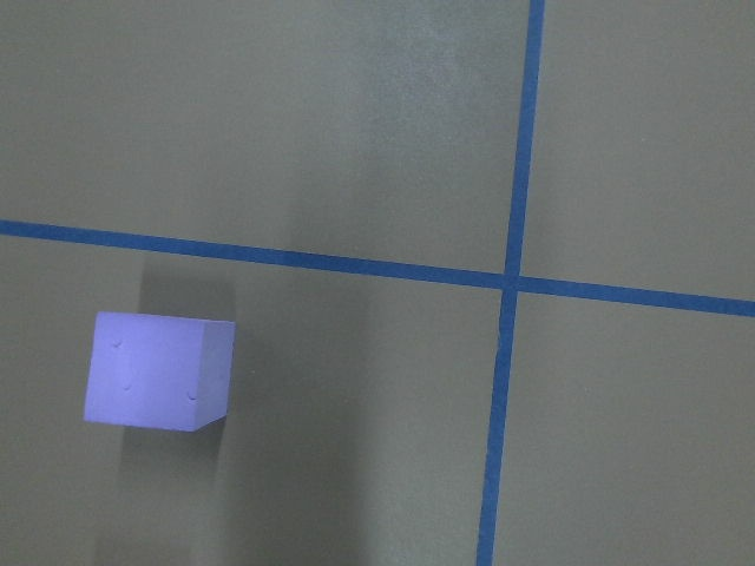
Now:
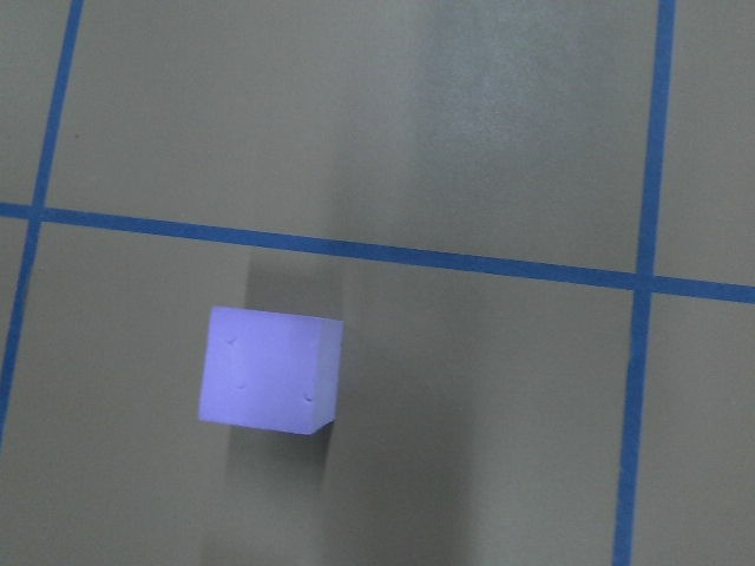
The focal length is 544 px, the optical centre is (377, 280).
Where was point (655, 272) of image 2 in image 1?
[521, 273]
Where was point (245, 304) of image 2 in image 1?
[138, 308]
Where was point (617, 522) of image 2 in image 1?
[486, 500]
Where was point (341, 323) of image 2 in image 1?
[233, 324]
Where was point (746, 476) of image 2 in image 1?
[597, 455]
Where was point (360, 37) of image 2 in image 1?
[252, 48]
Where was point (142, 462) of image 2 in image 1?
[36, 464]
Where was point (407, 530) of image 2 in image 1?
[297, 517]
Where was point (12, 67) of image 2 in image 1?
out of view
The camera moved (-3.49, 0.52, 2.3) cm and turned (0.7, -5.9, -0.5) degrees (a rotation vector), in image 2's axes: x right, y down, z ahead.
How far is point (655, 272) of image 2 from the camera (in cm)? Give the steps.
Same point in image 1: (521, 273)
Lens distortion: small
Corrected for the turn = (521, 273) rotated by (-0.7, 5.9, 0.5) degrees = (583, 281)
Disparity in x = 583 - 655 = -72 px
Pixels from centre = 583 - 377 = 206 px
Depth = (focal length · move right - pixels from centre · move ahead) / disparity = (544 · (-3.49) - 206 · 2.3) / (-72) = (-1898.56 - 473.8) / (-72) = -2372.36 / (-72) = 32.9 cm
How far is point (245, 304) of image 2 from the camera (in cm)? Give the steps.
Same point in image 1: (138, 308)
Lens distortion: small
Corrected for the turn = (138, 308) rotated by (-0.7, 5.9, 0.5) degrees = (202, 312)
Disparity in x = 202 - 245 = -43 px
Pixels from centre = 202 - 377 = -175 px
Depth = (focal length · move right - pixels from centre · move ahead) / disparity = (544 · (-3.49) - (-175) · 2.3) / (-43) = (-1898.56 - (-402.5)) / (-43) = -1496.06 / (-43) = 34.8 cm
